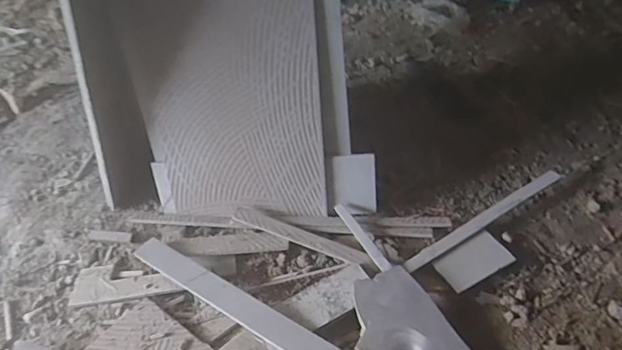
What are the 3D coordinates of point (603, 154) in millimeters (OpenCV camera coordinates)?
(629, -42, 980)

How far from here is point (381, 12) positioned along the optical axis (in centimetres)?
164.4

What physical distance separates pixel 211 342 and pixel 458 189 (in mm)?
573

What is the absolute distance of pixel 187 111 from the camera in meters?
0.87

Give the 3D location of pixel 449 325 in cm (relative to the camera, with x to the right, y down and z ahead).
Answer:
(21.6, 23.5, 69.4)

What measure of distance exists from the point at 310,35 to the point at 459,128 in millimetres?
457

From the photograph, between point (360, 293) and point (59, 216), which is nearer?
point (360, 293)

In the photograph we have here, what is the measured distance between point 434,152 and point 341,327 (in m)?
0.48

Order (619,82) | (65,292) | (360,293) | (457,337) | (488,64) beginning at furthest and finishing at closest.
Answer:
(488,64)
(619,82)
(65,292)
(360,293)
(457,337)

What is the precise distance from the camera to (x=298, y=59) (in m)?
0.80

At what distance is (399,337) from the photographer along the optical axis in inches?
19.71

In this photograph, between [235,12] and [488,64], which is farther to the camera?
[488,64]

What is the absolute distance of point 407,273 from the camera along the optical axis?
77.7 centimetres

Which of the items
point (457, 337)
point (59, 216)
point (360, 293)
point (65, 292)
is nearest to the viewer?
point (457, 337)

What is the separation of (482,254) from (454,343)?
0.661 feet

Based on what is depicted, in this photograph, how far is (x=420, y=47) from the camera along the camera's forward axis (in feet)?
4.66

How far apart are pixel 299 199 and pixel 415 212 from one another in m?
0.23

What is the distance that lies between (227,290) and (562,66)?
1064 mm

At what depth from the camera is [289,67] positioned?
2.655ft

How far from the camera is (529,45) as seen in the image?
1.37m

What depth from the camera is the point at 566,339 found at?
691 mm

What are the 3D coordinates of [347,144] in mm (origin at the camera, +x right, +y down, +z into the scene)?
(68, -52, 861)

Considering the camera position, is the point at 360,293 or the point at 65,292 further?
the point at 65,292
